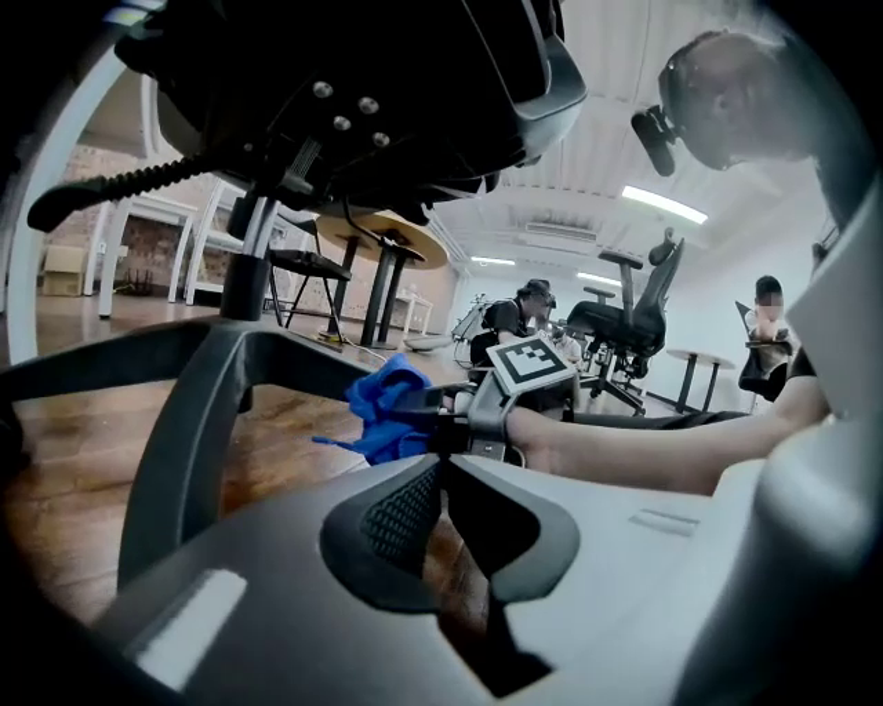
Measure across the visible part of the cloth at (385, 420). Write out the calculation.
Actual size ≈ 10.7 cm
Edge pixels: (363, 455), (418, 372)
Size in the image = √((418 − 363)² + (455 − 372)²) = 100 px
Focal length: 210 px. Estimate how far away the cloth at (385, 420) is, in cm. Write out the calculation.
Depth = focal length × actual size ÷ size in the image = 210 × 10.7 ÷ 100 = 22.5 cm
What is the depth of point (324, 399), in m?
0.420
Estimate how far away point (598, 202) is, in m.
2.620
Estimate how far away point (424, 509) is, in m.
0.086
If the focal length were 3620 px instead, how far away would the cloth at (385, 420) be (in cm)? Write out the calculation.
Depth = focal length × actual size ÷ size in the image = 3620 × 10.7 ÷ 100 = 387.3 cm
